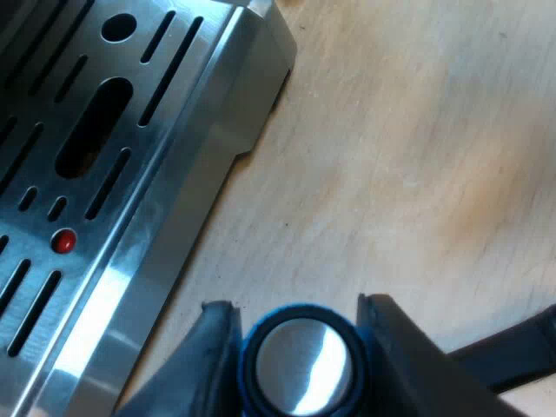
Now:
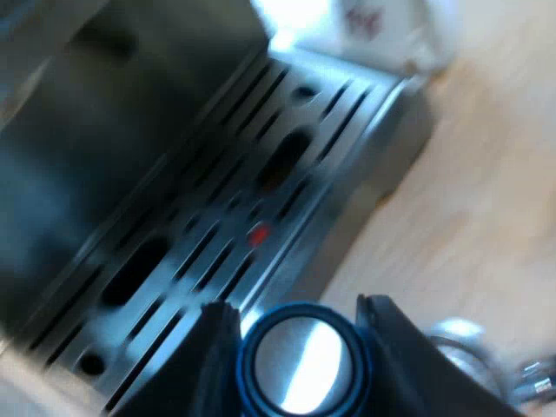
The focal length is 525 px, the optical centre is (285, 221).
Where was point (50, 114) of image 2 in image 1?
out of view
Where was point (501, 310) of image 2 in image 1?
[388, 284]
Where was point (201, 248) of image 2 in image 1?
out of view
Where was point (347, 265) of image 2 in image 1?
[204, 250]
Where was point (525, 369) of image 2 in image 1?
hidden
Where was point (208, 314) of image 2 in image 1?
on the gripper
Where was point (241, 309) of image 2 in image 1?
[49, 349]
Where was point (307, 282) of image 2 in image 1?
[145, 291]
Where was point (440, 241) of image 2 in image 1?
[313, 207]
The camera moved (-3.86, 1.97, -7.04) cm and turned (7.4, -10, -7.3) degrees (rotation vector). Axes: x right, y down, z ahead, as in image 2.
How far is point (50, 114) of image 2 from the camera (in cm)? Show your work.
In image 1: out of view, so can't triangulate
Estimated depth ≈ 27.3 cm
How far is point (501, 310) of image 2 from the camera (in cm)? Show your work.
In image 1: (388, 284)
Lens distortion: small
With the camera's turn undone = (388, 284) rotated by (-7.4, 10, 7.3) degrees = (477, 379)
Shift in y = 379 - 310 = 69 px
Pixels from centre = 379 - 221 = 158 px
Depth = (focal length × move down - pixels from centre × move ahead) / shift = (525 × 1.97 - 158 × (-7.04)) / 69 = (1034.25 - (-1112.32)) / 69 = 2146.57 / 69 = 31.1 cm
